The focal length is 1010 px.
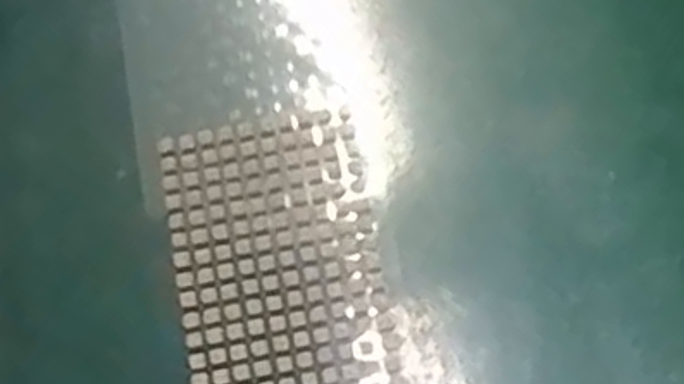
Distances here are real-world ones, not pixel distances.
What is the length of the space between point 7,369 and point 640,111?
7.72 inches

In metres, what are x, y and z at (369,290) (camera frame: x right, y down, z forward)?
(0.008, 0.028, 0.286)

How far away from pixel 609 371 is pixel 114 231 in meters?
0.148

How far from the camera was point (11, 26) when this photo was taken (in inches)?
12.79

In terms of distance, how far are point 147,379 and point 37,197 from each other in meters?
0.066

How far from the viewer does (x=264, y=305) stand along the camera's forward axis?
0.289 metres

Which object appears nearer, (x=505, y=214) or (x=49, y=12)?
(x=505, y=214)

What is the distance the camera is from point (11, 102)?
0.317 meters

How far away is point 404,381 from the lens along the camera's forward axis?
0.278m

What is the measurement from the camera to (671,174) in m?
0.288

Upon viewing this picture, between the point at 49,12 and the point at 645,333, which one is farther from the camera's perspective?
the point at 49,12

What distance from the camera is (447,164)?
0.296 metres

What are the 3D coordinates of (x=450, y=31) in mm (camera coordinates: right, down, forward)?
(33, -49, 310)

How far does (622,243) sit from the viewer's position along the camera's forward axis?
0.935ft

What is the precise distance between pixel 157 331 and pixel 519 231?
10.7cm

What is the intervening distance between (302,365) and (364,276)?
0.031 metres

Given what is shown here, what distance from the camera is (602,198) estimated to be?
289 millimetres

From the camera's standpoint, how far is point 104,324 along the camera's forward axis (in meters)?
0.288

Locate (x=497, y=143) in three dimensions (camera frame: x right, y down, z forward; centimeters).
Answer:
(4.6, -1.4, 29.7)

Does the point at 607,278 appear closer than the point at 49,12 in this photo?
Yes

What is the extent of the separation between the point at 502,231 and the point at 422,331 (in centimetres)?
3.7
